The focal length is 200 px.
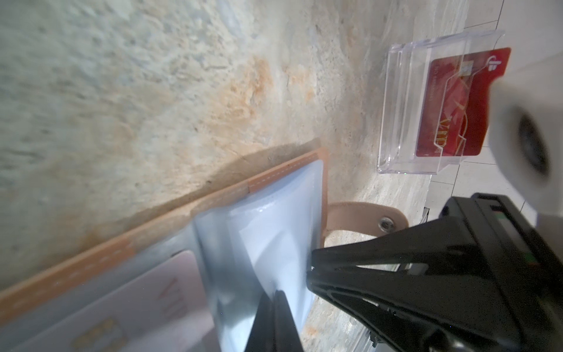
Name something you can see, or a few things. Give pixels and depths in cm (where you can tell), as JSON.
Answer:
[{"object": "clear plastic box", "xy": [405, 122]}, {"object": "red credit card", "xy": [493, 69], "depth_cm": 15.5}]

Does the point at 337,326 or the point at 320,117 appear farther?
the point at 337,326

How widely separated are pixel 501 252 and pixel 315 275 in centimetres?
8.4

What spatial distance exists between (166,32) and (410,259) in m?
0.136

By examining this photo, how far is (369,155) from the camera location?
17.6 cm

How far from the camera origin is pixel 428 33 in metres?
0.226

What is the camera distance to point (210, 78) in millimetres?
64

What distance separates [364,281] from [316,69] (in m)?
0.104

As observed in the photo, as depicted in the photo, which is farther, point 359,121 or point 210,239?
point 359,121

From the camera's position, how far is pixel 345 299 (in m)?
0.114

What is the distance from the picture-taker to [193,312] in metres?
0.073

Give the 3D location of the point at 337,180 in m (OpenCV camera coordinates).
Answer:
(0.047, -0.002, 0.143)

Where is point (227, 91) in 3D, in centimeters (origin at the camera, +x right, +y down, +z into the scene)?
(-1.6, -3.0, 6.9)

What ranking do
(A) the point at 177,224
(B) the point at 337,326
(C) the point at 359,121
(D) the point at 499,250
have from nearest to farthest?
(A) the point at 177,224
(D) the point at 499,250
(C) the point at 359,121
(B) the point at 337,326

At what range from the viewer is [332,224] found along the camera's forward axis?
0.444 ft

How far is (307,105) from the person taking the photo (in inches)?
3.97

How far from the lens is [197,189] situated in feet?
0.223

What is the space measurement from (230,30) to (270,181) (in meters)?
0.055
